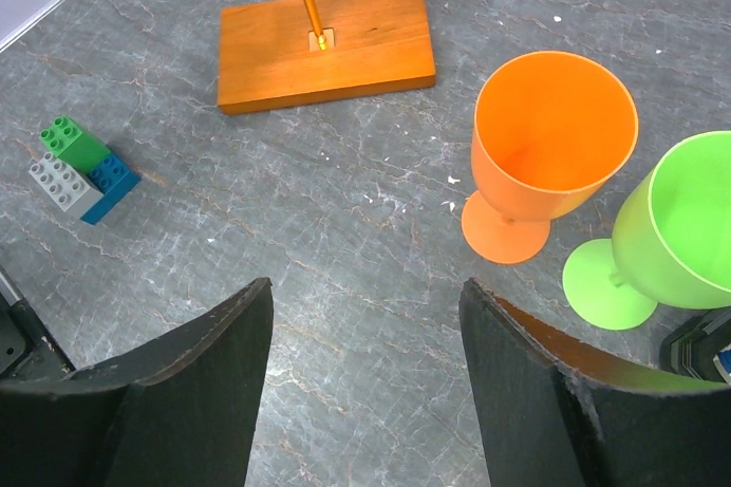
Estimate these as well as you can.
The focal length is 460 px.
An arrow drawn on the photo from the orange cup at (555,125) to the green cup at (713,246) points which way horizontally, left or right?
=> right
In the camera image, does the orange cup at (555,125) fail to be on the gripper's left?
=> yes
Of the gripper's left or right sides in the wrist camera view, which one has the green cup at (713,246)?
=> right
